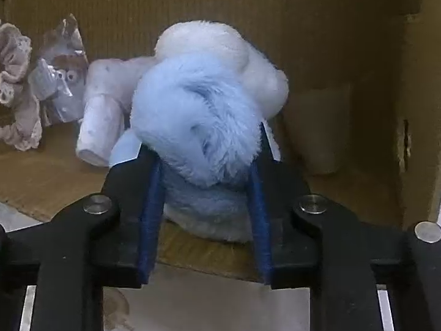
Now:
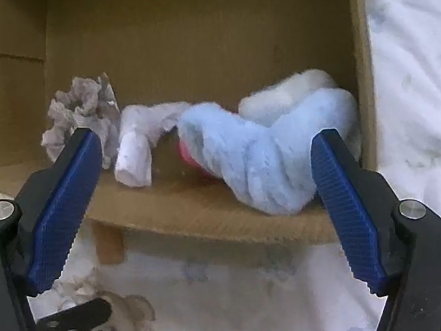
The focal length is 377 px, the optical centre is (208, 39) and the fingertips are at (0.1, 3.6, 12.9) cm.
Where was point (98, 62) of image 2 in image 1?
[67, 2]
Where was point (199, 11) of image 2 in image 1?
out of view
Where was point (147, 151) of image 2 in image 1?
[119, 123]
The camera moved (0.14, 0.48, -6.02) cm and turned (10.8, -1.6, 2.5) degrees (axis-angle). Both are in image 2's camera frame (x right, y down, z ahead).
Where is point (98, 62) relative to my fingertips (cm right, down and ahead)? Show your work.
Same point in image 1: (67, 2)
Lens distortion: too large to triangulate
Estimated depth ≈ 30.7 cm
Right of the camera ≈ -9.3 cm
Down from the camera ≈ 1.9 cm
Offset = (right, down, depth) − fingertips = (-9.3, 1.9, 30.7) − (0.1, 3.6, 12.9) = (-9.4, -1.7, 17.8) cm
Between the fingers? no
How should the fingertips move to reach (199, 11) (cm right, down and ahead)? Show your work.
Same point in image 1: out of view, so can't triangulate
Estimated depth ≈ 27.6 cm
Right of the camera = (x − centre x) × depth ÷ focal length = (199 − 208) × 27.6 ÷ 377 = -0.7 cm
Down from the camera = (y − centre y) × depth ÷ focal length = (11 − 39) × 27.6 ÷ 377 = -2.0 cm
Offset = (right, down, depth) − fingertips = (-0.7, -2.0, 27.6) − (0.1, 3.6, 12.9) = (-0.8, -5.6, 14.7) cm
Between the fingers? no
